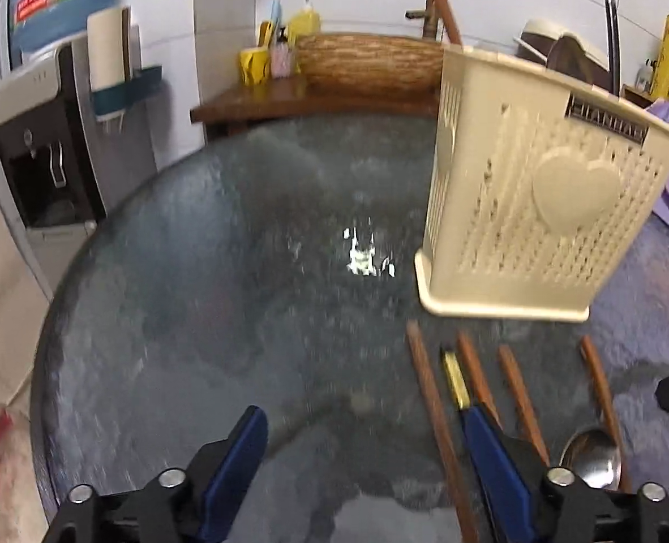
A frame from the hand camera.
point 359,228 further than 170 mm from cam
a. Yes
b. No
a
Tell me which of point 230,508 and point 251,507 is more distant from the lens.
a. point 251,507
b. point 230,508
a
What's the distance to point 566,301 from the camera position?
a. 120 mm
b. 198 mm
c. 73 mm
b
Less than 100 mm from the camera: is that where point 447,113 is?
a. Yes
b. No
b
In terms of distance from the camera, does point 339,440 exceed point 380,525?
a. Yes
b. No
a
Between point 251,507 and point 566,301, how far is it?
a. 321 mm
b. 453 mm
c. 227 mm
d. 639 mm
c
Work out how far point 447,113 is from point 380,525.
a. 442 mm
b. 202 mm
b
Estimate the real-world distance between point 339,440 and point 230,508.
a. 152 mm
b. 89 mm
b
